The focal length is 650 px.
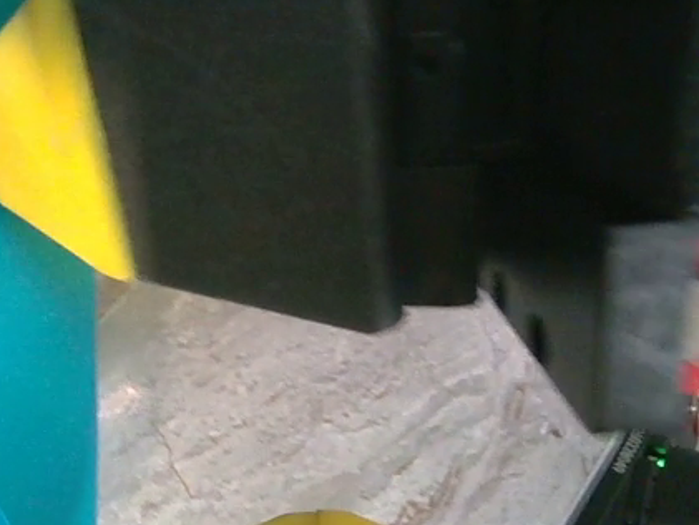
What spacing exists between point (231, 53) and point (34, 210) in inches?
1.55

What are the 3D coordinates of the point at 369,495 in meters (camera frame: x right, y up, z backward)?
(0.006, -0.067, -0.184)

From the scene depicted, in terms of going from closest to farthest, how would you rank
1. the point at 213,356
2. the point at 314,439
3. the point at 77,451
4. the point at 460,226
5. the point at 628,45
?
the point at 628,45 < the point at 460,226 < the point at 77,451 < the point at 213,356 < the point at 314,439

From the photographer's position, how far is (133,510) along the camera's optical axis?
0.12 m

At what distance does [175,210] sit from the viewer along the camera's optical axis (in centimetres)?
7.6

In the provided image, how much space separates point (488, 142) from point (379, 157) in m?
0.01

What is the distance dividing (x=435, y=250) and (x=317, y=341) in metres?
0.09

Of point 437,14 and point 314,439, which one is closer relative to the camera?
point 437,14

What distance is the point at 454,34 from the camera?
2.71 inches

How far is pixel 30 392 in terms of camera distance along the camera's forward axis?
108 mm

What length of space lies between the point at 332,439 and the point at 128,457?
0.202 feet

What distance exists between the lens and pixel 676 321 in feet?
0.22

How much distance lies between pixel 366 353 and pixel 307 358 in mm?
23

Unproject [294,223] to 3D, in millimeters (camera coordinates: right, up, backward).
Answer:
(-6, 4, -75)

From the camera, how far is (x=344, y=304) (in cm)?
7.9

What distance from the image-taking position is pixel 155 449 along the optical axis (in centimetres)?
12.8

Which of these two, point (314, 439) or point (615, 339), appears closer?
point (615, 339)

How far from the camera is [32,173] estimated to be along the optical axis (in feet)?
0.27

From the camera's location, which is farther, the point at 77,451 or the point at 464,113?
the point at 77,451

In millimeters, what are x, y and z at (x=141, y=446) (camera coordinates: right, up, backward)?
(-42, -37, -126)

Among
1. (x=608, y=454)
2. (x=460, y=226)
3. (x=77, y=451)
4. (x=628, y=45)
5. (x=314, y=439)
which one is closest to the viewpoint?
(x=628, y=45)

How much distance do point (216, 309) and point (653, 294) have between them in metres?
0.10

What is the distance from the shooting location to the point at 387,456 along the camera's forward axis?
0.622 feet
